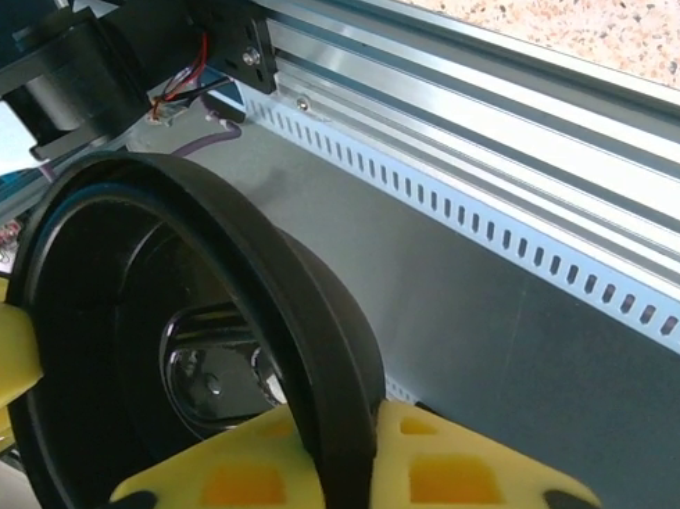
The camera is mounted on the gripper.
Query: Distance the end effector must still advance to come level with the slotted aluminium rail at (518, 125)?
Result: 204 mm
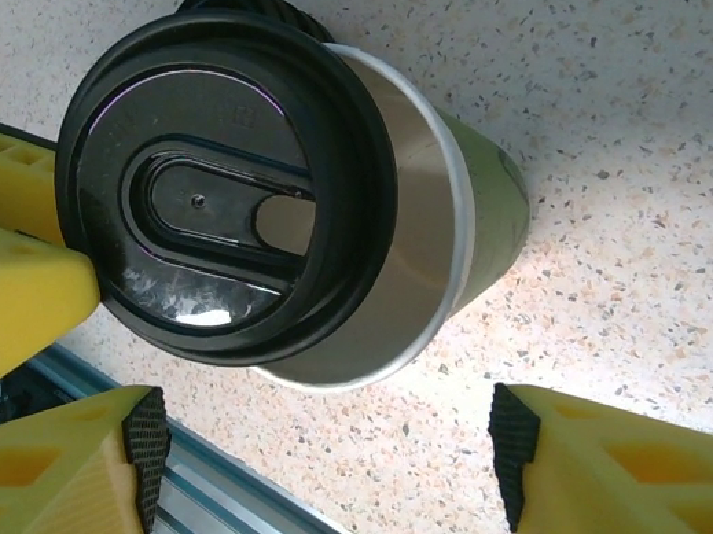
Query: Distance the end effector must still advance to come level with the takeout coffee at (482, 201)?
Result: 48 mm
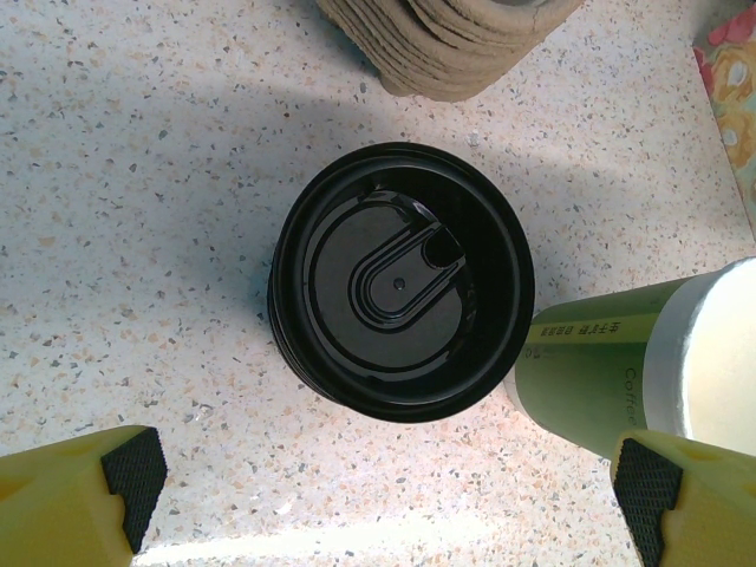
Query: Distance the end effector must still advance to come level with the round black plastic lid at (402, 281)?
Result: 78 mm
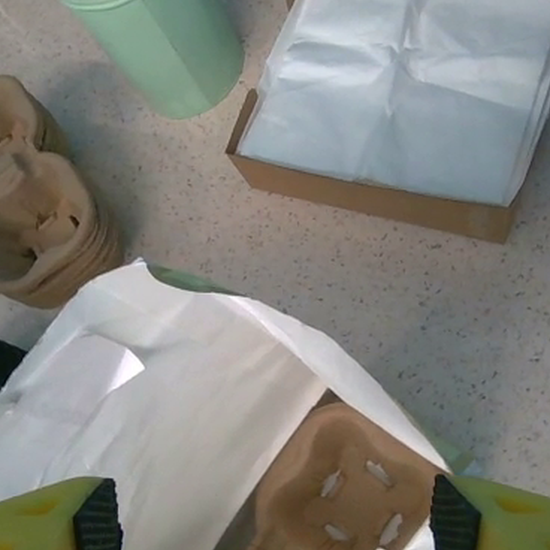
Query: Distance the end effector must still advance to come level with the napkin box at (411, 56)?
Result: 392 mm
